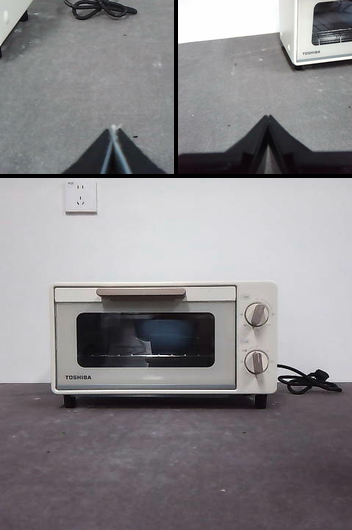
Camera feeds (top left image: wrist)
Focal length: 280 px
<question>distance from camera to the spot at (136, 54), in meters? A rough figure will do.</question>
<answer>0.43</answer>
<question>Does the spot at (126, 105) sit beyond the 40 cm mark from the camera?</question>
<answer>No.</answer>
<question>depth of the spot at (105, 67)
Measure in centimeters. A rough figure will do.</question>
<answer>40</answer>
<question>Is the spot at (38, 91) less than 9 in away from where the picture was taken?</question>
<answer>No.</answer>
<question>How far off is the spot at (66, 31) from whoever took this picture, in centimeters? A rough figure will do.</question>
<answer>50</answer>
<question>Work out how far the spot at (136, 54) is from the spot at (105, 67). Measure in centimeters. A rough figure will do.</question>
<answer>6</answer>
